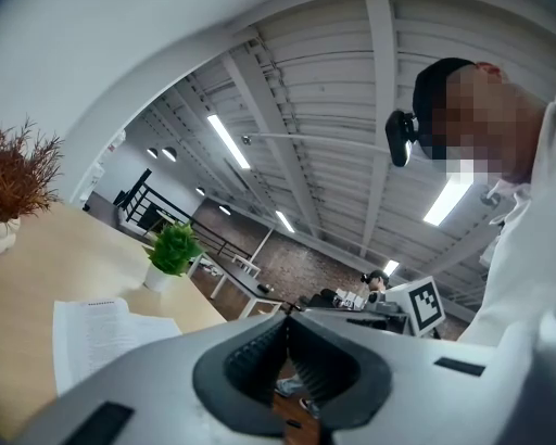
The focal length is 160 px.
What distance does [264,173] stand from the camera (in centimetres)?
412.4

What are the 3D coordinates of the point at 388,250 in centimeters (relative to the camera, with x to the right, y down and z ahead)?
(281.7, 69.0, 364.9)

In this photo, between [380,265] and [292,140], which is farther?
[380,265]

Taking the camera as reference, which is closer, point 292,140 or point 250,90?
point 250,90

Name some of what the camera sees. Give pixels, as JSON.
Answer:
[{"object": "book", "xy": [97, 329]}]

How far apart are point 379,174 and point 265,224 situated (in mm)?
3692

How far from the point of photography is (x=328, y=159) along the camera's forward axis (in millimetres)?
2513

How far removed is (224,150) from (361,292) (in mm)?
5408

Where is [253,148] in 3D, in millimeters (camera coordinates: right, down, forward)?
(-540, -1616, 3418)

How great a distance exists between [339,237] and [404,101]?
3.35 metres

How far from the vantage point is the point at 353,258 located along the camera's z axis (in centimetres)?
451.0

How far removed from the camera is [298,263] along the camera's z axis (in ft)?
15.32

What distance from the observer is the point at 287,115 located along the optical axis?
220.7 cm

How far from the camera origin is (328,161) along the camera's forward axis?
8.350 feet

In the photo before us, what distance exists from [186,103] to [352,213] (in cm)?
412.2

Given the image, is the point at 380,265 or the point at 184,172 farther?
the point at 184,172

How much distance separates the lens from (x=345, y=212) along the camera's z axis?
3454 millimetres

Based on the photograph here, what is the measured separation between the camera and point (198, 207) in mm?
5450
